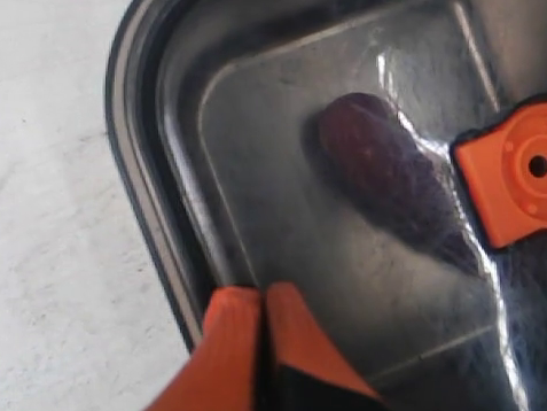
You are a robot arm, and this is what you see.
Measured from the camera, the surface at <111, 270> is 17.1 centimeters away.
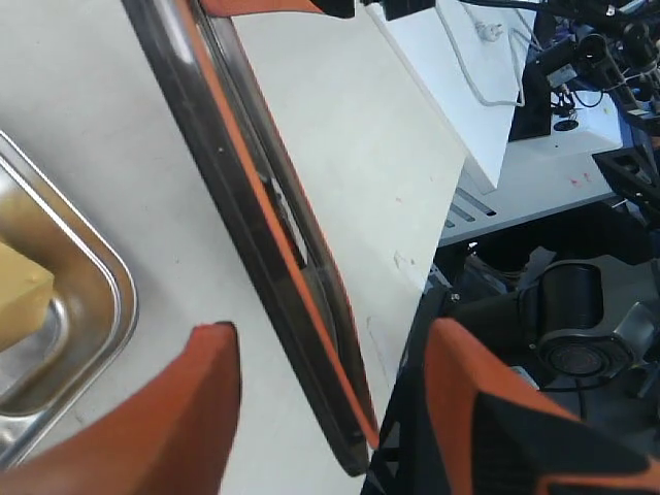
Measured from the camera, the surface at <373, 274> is 53.4 centimeters away.
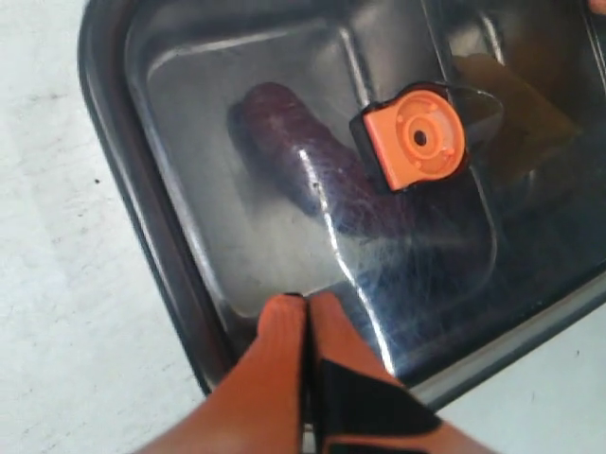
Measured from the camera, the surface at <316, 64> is 21.8 centimeters away.
